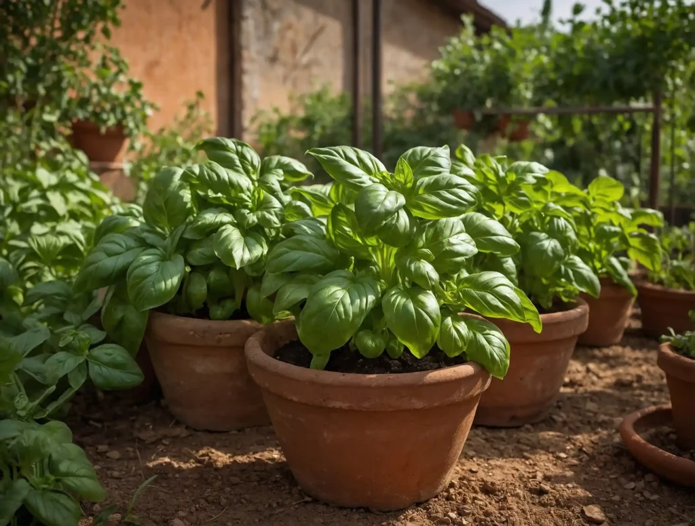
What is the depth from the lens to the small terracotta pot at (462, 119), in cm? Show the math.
Edge pixels: (453, 118), (475, 118)
Real span parallel to the image plane ≈ 19.9 cm
Span in pixels = 475 − 453 = 22 px
Focal length ≈ 690 px
Depth = focal length × real span ÷ span in pixels = 690 × 19.9 ÷ 22 = 624.1 cm
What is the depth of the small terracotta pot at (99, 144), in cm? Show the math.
Edge pixels: (70, 138), (128, 138)
Real span parallel to the image plane ≈ 38.6 cm
Span in pixels = 128 − 70 = 58 px
Depth = focal length × real span ÷ span in pixels = 690 × 38.6 ÷ 58 = 459.2 cm
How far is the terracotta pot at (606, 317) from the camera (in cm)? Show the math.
Edge pixels: (606, 278), (606, 347)
Real span parallel to the image plane ≈ 31.4 cm
Span in pixels = 347 − 278 = 69 px
Depth = focal length × real span ÷ span in pixels = 690 × 31.4 ÷ 69 = 314.0 cm
